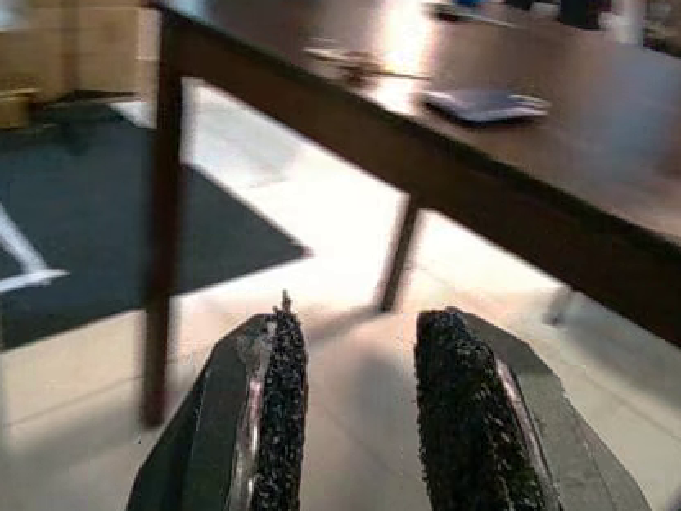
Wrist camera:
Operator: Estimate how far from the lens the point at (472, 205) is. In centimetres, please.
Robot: about 53.1 cm
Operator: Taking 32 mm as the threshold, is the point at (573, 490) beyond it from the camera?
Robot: yes
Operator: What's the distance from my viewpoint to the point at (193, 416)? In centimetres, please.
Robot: about 8.0 cm
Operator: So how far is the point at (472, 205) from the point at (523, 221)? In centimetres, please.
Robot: about 4.6 cm
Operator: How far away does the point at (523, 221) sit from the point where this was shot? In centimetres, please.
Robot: about 50.0 cm
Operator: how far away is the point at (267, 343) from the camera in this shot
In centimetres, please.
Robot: about 9.1 cm
